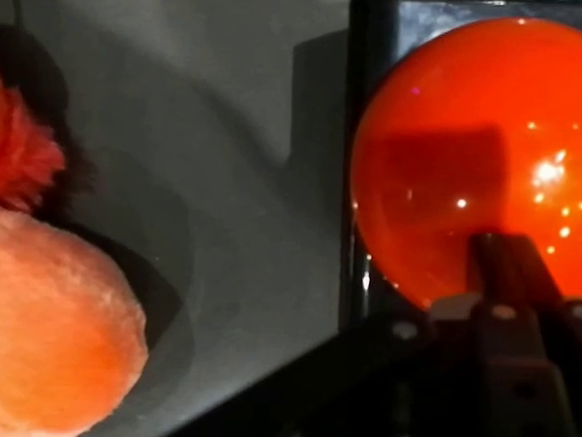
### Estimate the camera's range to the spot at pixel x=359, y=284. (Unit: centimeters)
22.5

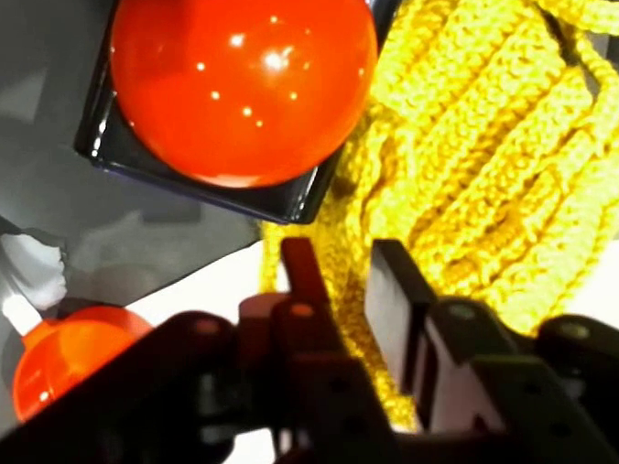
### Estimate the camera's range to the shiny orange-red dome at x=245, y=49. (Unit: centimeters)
19.4

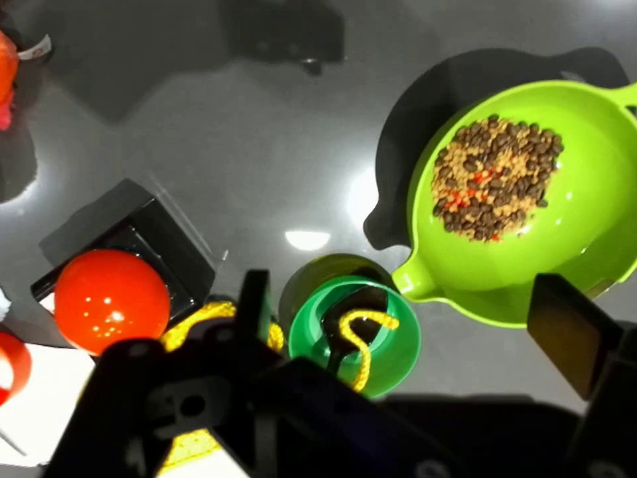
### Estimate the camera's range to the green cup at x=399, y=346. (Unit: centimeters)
46.3

